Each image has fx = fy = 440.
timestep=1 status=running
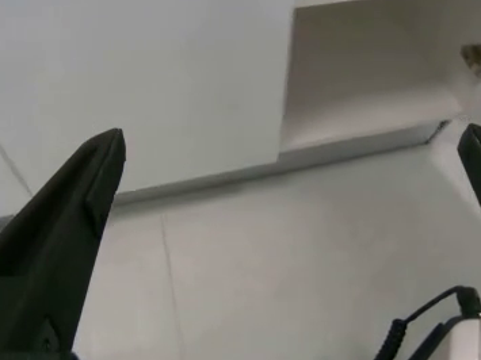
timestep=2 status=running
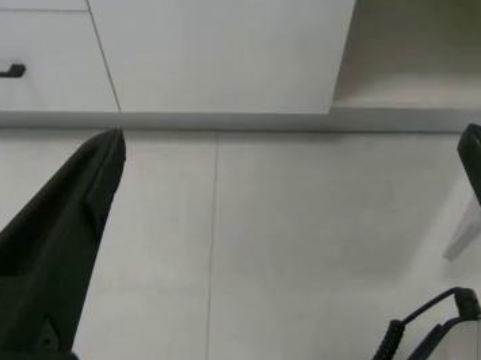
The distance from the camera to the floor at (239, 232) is twenty-nine inches.
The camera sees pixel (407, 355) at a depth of twenty-five inches.
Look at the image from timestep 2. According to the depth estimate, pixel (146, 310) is twenty-six inches from the camera.
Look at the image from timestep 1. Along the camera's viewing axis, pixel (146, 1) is seventeen inches out.
